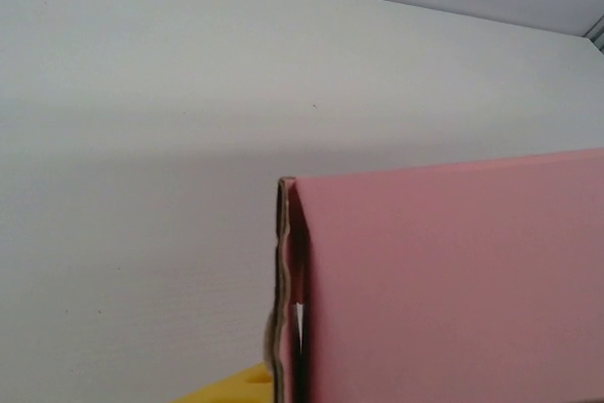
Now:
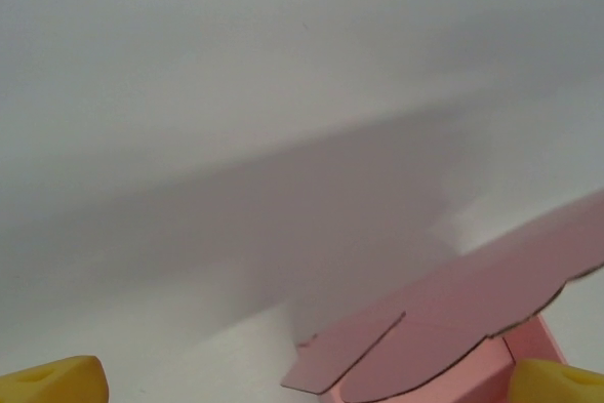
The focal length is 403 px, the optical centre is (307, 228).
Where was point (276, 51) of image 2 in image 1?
[280, 121]
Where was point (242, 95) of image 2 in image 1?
[227, 158]
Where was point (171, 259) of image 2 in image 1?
[63, 348]
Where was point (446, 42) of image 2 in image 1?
[476, 147]
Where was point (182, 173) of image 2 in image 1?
[121, 233]
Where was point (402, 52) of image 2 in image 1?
[426, 148]
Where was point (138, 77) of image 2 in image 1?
[107, 117]
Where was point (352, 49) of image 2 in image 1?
[368, 134]
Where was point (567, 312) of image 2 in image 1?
out of view
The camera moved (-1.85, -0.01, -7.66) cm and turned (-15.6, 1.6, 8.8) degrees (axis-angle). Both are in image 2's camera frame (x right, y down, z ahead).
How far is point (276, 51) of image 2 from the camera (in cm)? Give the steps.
In image 1: (280, 121)
Lens distortion: small
Corrected for the turn = (280, 121) rotated by (15.6, -1.6, -8.8) degrees = (238, -2)
Parallax in y = -2 − 51 = -53 px
Pixels from centre = -2 − 228 = -230 px
Depth = (focal length × move down − pixels from centre × move ahead) ÷ parallax = (403 × (-0.01) − (-230) × (-7.66)) ÷ (-53) = (-4.03 − 1761.8) ÷ (-53) = -1765.83 ÷ (-53) = 33.3 cm
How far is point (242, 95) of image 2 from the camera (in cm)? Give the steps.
In image 1: (227, 158)
Lens distortion: small
Corrected for the turn = (227, 158) rotated by (15.6, -1.6, -8.8) degrees = (188, 52)
Parallax in x = 188 − 242 = -54 px
Pixels from centre = 188 − 307 = -119 px
Depth = (focal length × move right − pixels from centre × move ahead) ÷ parallax = (403 × (-1.85) − (-119) × (-7.66)) ÷ (-54) = (-745.55 − 911.54) ÷ (-54) = -1657.09 ÷ (-54) = 30.7 cm
